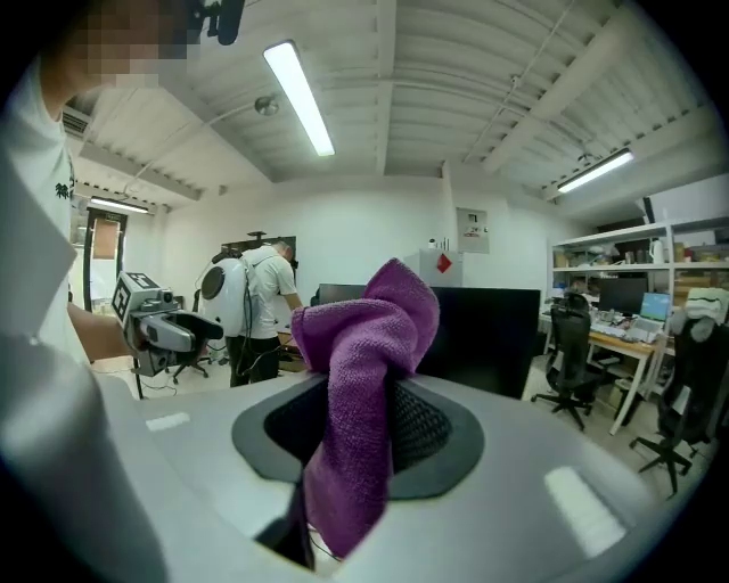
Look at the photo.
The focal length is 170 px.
Let me know the depth of the spot at pixel (x=257, y=181). A rough figure will do. Write numbers in words.

Seven feet

Let me know the depth of the spot at pixel (x=377, y=163). A rough figure will do. Write numbers in words.

Six feet

Let me know the depth of the spot at pixel (x=340, y=218). A rough figure will do. Write numbers in words.

Seven feet

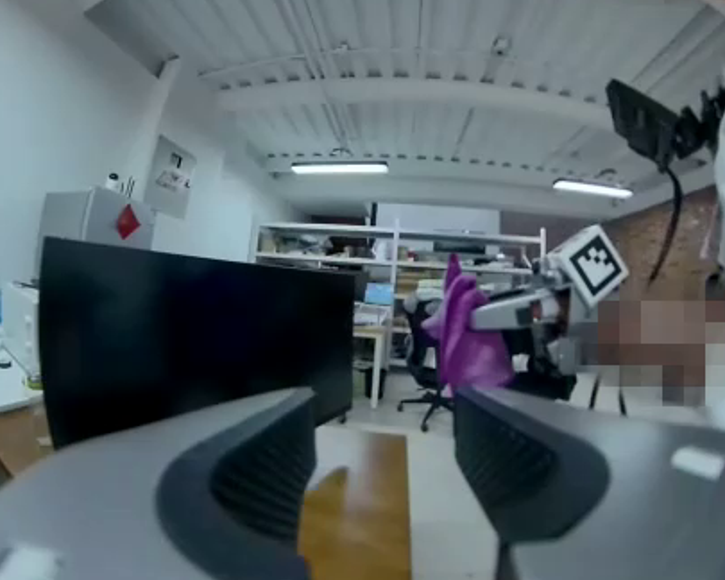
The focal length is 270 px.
Let me know the depth of the spot at pixel (x=247, y=235). A rough figure will do. Write numbers in words.

Eleven feet

Let me know the depth of the spot at pixel (x=144, y=83). A rough figure will do. Write numbers in words.

Five feet

Let me know the depth of the spot at pixel (x=221, y=42). A rough figure will do. Write numbers in words.

Five feet

